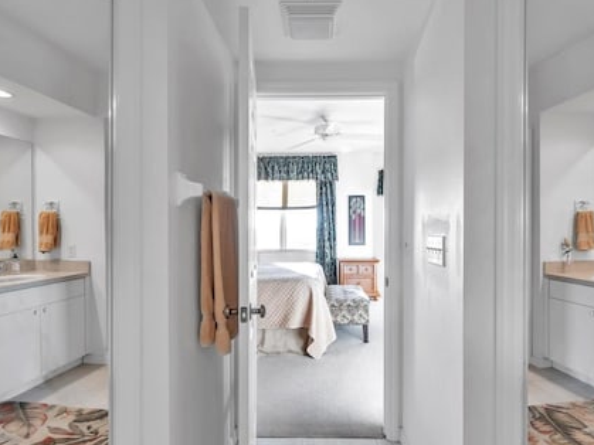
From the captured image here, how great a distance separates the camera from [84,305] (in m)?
1.31

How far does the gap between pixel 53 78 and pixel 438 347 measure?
1720 mm

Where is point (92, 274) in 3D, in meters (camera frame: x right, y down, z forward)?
(-0.68, 0.17, 1.32)

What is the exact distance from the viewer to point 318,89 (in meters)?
2.39

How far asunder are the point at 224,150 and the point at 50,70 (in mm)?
1091

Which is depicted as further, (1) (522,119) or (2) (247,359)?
(2) (247,359)

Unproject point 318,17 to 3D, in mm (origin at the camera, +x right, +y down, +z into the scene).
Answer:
(103, -953, 1800)

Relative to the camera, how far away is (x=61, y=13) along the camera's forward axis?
1.29 metres

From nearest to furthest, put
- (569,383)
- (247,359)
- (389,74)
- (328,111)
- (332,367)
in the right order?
(569,383)
(247,359)
(389,74)
(332,367)
(328,111)

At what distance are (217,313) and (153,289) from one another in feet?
1.19

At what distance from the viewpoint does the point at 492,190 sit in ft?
4.11

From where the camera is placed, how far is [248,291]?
4.94 feet

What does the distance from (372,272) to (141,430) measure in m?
5.58

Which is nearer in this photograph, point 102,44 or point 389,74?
point 102,44

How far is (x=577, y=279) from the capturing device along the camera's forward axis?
119cm

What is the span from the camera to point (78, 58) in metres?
1.31

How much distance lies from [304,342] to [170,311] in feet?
9.34

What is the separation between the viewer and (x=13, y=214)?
1.19m

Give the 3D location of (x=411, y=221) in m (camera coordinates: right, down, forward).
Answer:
(0.66, 0.00, 2.18)

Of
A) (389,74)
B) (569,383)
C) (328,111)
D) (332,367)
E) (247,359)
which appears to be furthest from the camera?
(328,111)

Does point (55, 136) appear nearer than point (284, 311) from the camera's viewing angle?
Yes

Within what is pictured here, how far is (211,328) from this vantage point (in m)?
1.65

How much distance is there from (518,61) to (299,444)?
7.59ft
